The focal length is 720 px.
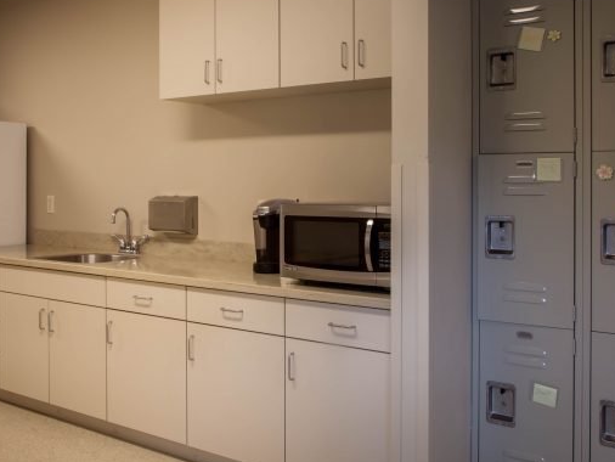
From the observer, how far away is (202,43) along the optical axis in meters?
3.45

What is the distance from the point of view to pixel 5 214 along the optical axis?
4.60 metres

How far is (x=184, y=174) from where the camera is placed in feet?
13.2

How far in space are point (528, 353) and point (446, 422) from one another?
0.43m

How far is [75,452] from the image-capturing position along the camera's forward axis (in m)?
3.33

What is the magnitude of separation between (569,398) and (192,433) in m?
1.55

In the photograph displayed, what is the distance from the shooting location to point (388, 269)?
8.47 feet

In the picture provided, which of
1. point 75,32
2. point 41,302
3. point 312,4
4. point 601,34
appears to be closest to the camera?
point 601,34

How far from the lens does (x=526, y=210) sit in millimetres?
2691

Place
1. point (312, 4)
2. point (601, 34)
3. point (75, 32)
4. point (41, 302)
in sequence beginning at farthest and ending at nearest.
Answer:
1. point (75, 32)
2. point (41, 302)
3. point (312, 4)
4. point (601, 34)

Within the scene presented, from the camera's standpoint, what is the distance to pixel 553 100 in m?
2.62

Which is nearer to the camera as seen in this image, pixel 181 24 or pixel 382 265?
pixel 382 265

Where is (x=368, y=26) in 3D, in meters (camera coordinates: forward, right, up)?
(2.92, 0.25, 0.84)

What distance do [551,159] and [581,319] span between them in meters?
0.58

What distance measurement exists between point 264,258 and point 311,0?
45.3 inches

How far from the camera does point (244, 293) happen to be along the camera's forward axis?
9.56 feet

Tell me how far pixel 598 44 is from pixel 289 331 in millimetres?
1532

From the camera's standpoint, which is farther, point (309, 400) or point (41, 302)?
point (41, 302)

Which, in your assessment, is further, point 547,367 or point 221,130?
point 221,130

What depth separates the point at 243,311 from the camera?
2.92 metres

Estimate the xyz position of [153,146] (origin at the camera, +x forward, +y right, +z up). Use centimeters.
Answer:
(415, -89, 49)

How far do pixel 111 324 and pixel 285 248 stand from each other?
1058mm

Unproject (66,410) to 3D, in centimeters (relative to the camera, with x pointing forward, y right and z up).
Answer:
(376, -126, -94)
